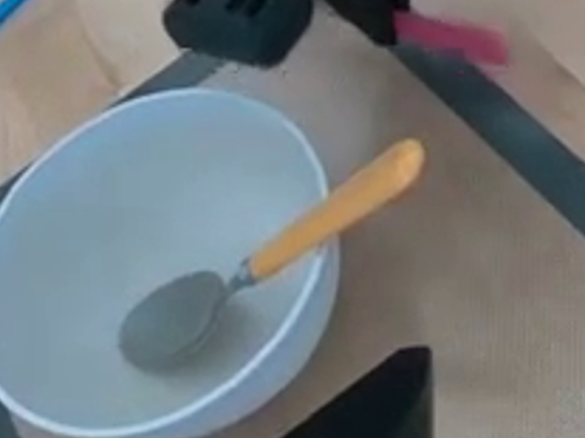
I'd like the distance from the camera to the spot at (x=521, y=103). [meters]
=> Around 0.423 meters
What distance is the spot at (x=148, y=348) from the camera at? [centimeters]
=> Around 41.1 centimeters
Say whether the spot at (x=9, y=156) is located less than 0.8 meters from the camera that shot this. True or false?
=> True
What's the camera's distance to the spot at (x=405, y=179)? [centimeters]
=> Around 29.2 centimeters
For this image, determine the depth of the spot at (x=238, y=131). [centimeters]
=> Around 39.7 centimeters
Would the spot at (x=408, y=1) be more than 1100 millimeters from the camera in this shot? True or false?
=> False
